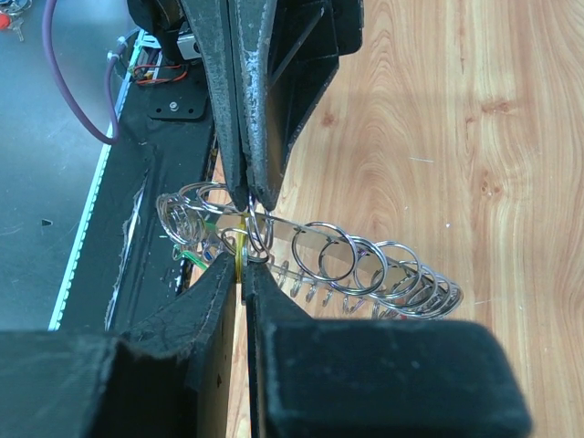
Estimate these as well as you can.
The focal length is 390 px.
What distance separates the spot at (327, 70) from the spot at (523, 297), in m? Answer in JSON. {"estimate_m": 0.30}
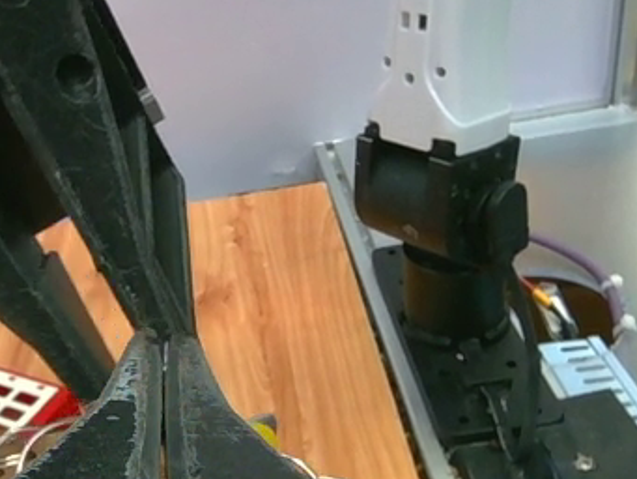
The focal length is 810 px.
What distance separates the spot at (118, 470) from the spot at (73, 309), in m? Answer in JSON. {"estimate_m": 0.10}
